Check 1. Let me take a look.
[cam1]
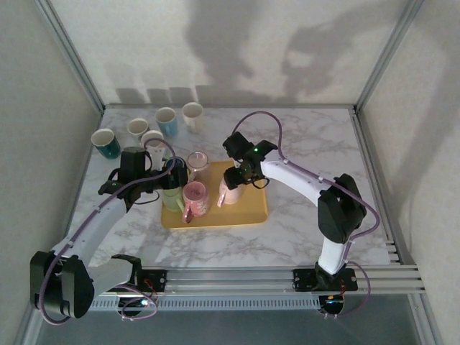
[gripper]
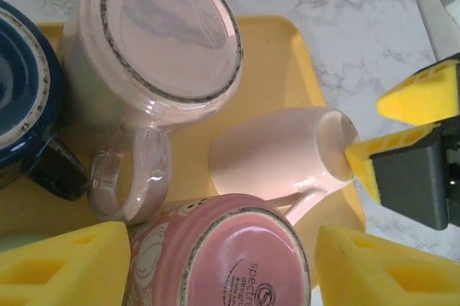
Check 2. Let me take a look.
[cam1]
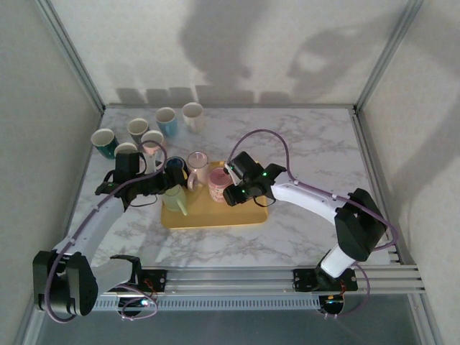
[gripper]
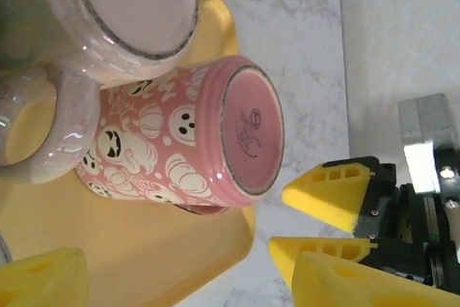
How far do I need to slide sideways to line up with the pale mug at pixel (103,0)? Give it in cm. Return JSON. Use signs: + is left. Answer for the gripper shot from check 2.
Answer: {"left_cm": 3.2}
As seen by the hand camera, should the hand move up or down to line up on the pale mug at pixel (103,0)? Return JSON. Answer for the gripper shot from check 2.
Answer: {"result": "up"}
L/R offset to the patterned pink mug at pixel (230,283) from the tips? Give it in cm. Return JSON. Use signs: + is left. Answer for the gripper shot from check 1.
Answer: {"left_cm": -0.3}
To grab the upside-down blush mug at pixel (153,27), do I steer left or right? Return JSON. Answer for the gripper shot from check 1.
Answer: {"result": "left"}
